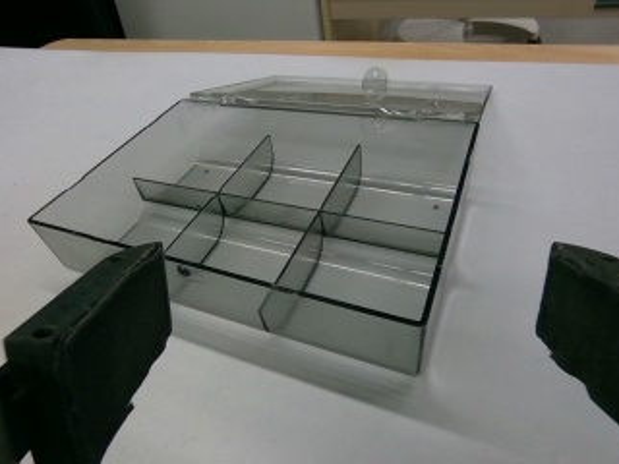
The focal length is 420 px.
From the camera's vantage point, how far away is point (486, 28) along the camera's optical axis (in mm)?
1755

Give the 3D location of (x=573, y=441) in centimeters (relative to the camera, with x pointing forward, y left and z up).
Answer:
(13.4, -8.5, -6.8)

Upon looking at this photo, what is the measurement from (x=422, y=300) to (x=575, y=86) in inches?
9.22

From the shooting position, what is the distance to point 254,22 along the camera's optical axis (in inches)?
57.51

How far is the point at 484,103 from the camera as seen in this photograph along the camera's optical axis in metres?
0.282

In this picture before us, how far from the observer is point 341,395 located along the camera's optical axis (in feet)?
0.515

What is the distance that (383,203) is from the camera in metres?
0.233

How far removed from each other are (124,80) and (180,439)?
396 millimetres

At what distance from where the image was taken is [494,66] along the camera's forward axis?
1.134 ft

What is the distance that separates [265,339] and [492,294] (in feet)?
0.326

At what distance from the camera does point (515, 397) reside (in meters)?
0.147

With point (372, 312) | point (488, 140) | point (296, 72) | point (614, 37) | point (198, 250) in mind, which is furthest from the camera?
point (614, 37)

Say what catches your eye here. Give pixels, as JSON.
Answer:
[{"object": "box", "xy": [445, 223]}]

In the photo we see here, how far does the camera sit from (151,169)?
255 millimetres

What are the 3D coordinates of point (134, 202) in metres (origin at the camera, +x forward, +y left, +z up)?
(0.247, 0.102, 0.018)

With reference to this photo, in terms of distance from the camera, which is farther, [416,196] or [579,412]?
[416,196]

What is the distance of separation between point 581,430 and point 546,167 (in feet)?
0.505

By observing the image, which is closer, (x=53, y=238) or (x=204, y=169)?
(x=53, y=238)
